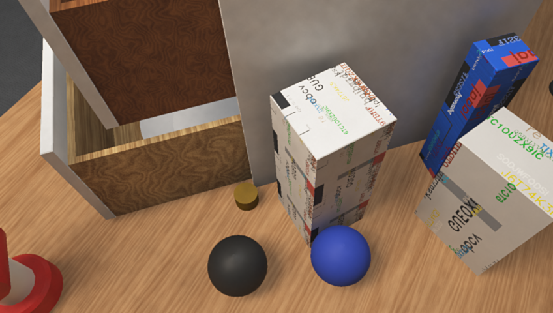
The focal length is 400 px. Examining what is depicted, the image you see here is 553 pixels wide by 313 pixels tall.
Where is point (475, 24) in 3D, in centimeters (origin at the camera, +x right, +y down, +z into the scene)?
(19.6, -13.0, 39.1)

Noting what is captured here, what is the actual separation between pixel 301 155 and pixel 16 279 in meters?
0.325

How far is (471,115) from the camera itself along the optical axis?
41.3 centimetres

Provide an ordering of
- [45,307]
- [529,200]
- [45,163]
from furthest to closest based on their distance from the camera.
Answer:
[45,163], [45,307], [529,200]

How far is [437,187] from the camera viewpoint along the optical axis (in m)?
0.431

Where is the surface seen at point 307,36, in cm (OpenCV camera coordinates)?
(2.6, -10.2, 34.0)

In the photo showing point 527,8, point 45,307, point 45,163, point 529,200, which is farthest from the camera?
point 45,163

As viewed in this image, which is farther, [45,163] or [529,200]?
[45,163]

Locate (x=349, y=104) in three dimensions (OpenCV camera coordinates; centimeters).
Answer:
(6.2, -4.5, 33.9)

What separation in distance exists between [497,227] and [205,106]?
40.8 cm

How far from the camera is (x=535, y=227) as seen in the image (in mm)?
343

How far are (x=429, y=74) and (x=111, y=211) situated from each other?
0.411 meters

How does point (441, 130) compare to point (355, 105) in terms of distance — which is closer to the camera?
point (355, 105)

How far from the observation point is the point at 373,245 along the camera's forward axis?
0.482 m

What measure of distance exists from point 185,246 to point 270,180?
136 millimetres

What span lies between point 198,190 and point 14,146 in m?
0.299

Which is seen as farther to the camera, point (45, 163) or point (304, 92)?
point (45, 163)

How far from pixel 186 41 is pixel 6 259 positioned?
0.929 feet

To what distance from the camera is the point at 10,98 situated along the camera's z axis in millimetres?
1701

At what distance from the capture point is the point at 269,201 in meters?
0.520

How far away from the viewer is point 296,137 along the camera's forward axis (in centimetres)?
33.2

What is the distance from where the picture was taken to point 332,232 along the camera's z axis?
0.430 m

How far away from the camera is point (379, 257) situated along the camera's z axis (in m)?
0.474
